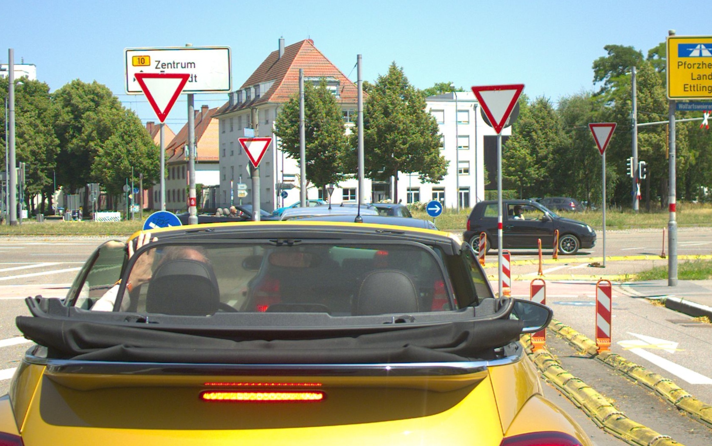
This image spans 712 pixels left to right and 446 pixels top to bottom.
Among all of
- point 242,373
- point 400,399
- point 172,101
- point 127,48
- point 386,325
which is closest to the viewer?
point 400,399

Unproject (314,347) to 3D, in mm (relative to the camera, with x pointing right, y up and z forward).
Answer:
(-108, -318, 3776)

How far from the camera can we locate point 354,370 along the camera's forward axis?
3.65m

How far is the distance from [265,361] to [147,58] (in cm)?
2218

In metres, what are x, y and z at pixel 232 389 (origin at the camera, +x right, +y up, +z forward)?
(-0.29, -0.39, 3.48)

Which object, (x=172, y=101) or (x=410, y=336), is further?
(x=172, y=101)

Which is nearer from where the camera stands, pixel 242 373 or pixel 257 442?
pixel 257 442

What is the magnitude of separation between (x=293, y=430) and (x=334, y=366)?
0.84 ft

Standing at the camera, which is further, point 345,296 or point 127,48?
point 127,48

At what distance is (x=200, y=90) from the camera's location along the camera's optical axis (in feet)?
83.6

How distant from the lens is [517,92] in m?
21.4

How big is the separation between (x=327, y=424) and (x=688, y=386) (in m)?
9.33

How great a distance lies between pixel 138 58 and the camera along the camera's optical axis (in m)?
25.4

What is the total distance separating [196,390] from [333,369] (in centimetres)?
40

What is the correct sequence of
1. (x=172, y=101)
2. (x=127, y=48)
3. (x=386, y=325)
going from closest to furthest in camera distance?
1. (x=386, y=325)
2. (x=172, y=101)
3. (x=127, y=48)

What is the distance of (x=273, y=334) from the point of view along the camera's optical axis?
3.94 m

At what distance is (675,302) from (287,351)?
62.4 feet

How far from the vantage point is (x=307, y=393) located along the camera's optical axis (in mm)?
3277

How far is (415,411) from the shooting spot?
3471 mm

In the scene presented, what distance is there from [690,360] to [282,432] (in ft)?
38.0

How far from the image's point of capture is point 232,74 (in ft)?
84.0

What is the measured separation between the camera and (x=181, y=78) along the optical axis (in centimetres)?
2129

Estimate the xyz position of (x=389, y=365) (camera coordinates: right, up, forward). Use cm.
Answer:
(8, -35, 367)
